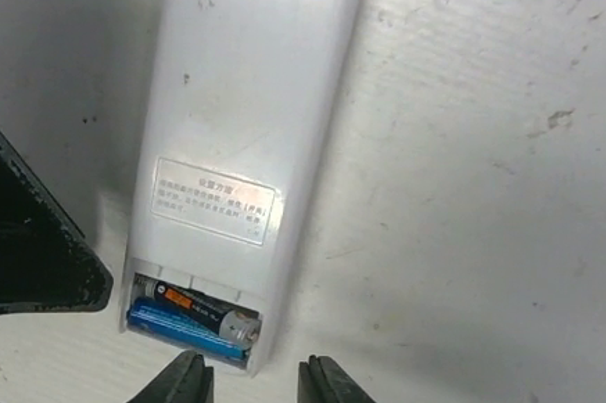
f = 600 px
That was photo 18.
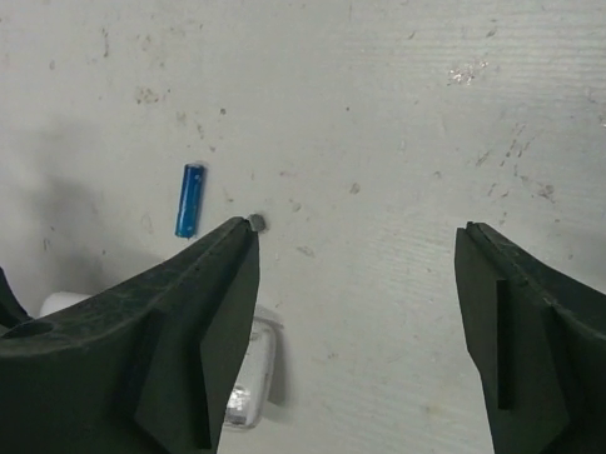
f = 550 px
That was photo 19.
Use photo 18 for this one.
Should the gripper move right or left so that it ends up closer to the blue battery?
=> Left
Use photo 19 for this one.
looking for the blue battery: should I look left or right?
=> Left
